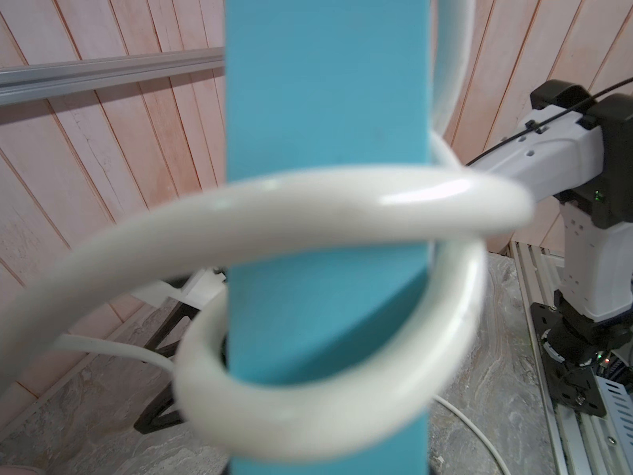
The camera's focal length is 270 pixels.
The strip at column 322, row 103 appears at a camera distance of 2 in.
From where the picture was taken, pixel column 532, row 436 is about 14 in away.
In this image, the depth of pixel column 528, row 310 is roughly 21 in.
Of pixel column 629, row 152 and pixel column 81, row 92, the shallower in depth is pixel column 629, row 152.
